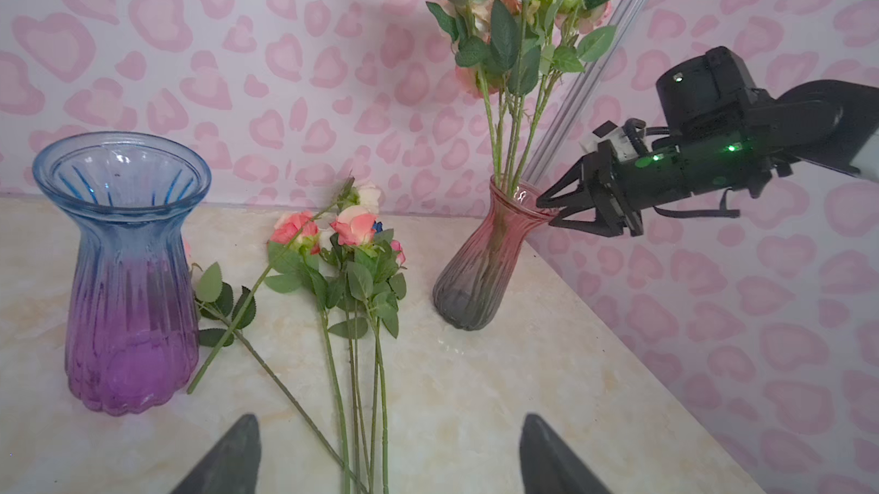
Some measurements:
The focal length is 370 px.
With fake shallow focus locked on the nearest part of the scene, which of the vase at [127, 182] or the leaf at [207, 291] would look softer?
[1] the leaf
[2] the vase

[1]

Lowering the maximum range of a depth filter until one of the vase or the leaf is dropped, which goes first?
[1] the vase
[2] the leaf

[2]

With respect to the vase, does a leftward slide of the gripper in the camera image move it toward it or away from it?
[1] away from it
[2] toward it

[2]

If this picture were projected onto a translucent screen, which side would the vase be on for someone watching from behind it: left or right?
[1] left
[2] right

[2]

